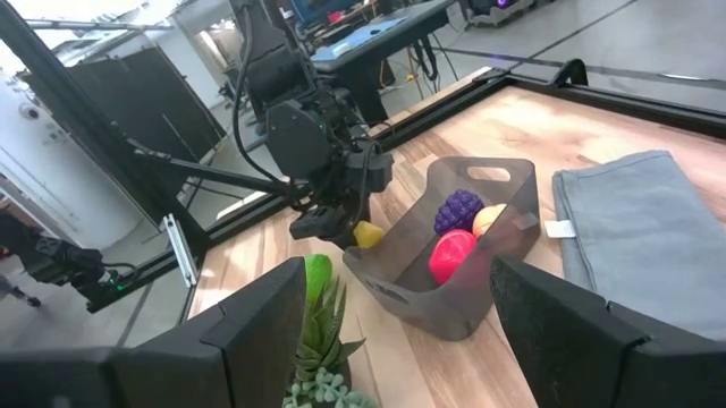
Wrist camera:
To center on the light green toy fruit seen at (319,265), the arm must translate left.
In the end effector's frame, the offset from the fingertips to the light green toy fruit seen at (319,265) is 6.9 cm to the left, 18.5 cm down and 32.3 cm forward.
